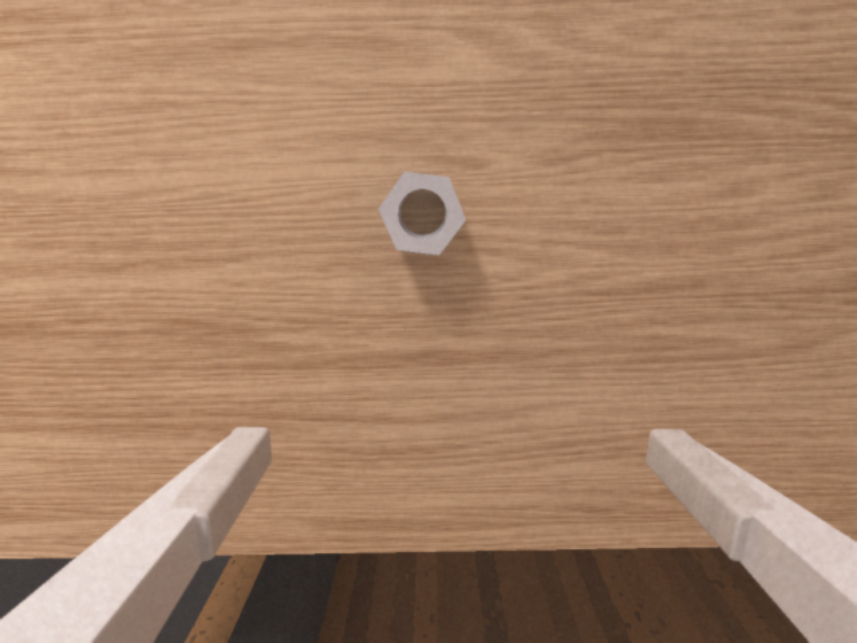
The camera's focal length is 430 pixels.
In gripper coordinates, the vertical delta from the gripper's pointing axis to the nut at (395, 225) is 5.4 centimetres up.
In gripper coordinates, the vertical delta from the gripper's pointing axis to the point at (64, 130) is 9.4 centimetres up.
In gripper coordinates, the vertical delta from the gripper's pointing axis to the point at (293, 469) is 7.9 centimetres down.
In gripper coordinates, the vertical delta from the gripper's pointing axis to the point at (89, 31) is 13.1 centimetres up.
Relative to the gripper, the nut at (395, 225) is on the left.
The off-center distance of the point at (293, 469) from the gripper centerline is 8.2 centimetres to the left.
